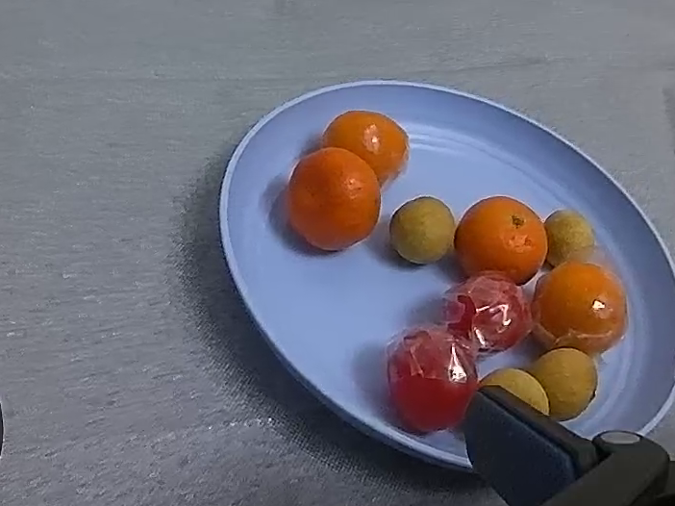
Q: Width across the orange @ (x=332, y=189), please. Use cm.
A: 3.6 cm
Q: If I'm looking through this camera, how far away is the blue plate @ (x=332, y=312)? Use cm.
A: 26.1 cm
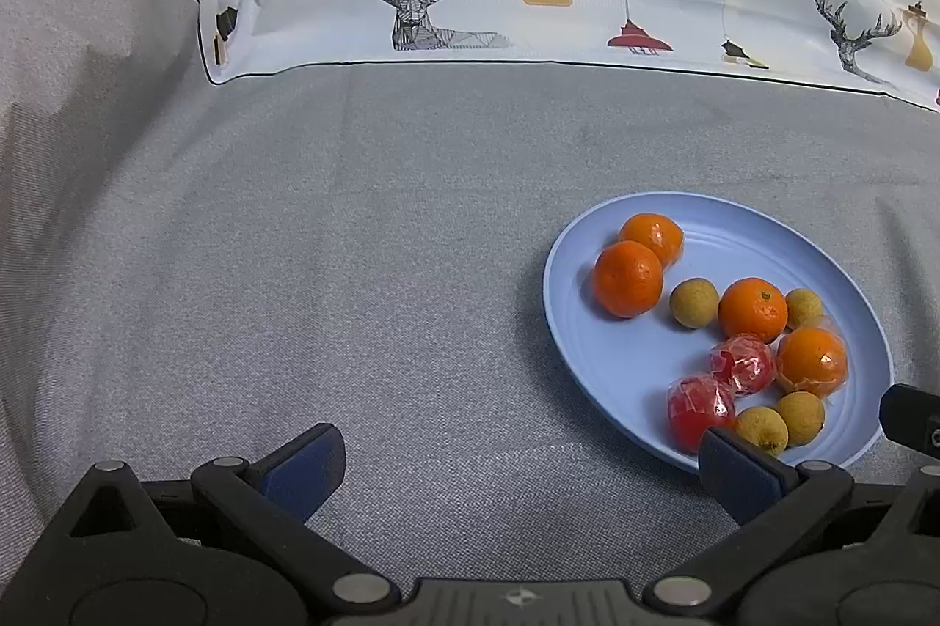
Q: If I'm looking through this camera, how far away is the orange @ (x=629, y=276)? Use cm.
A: 26.9 cm
